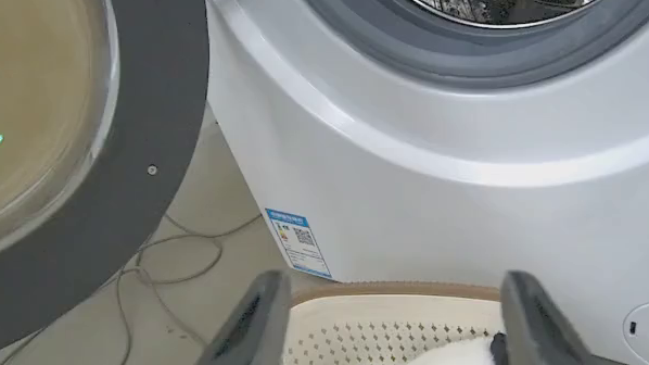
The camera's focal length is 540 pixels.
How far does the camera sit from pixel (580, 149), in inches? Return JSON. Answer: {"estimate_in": 16}
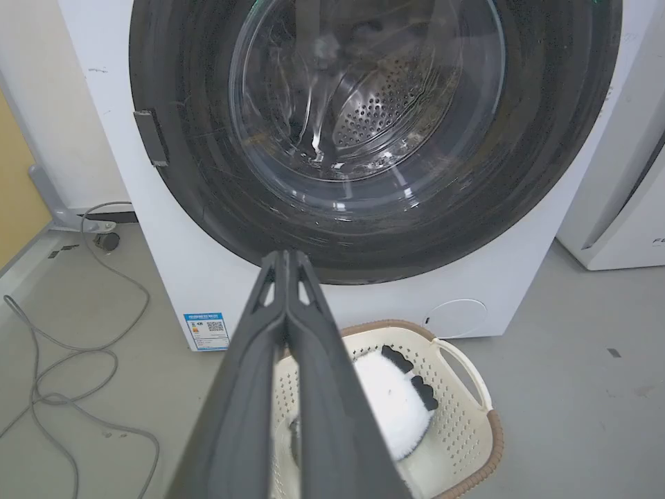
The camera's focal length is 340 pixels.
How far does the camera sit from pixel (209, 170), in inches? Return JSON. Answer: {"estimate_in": 15}
